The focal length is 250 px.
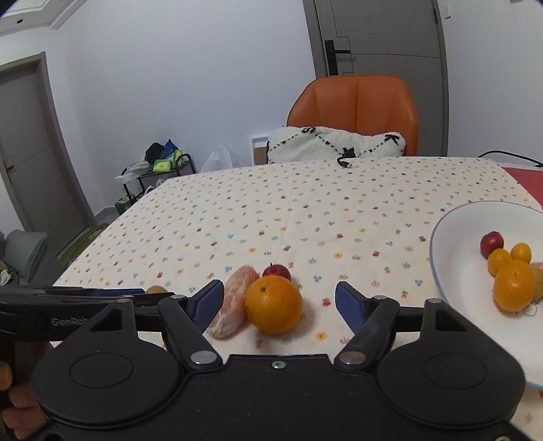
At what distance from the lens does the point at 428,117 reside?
1348 millimetres

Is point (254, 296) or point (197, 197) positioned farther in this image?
point (197, 197)

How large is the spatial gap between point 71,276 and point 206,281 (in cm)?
23.0

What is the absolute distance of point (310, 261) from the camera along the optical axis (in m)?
0.23

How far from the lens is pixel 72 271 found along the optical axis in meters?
0.28

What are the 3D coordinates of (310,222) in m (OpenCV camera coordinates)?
(0.036, -0.002, 0.290)

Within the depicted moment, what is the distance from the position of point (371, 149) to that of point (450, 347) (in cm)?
73.8

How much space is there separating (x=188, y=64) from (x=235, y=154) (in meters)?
0.76

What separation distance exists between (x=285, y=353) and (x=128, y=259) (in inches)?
9.41

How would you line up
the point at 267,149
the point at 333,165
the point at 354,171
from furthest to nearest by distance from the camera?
the point at 267,149
the point at 333,165
the point at 354,171

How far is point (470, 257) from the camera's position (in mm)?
177

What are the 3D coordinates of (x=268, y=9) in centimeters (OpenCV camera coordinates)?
(-6.5, -134.1, 116.2)

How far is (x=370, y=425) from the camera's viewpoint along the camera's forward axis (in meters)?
0.03

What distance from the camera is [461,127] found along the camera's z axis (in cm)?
115.9

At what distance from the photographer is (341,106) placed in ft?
2.67

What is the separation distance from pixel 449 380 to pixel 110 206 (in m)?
2.93

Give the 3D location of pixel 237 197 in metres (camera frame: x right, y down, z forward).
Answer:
(-0.063, -0.039, 0.381)

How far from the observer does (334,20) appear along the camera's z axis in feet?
3.72

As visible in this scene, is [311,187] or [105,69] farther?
[105,69]

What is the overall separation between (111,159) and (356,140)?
2.23m

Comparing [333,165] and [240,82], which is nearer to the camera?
[333,165]

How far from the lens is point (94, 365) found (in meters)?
0.04

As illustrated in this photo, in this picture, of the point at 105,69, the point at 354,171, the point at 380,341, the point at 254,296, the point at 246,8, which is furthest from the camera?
the point at 105,69
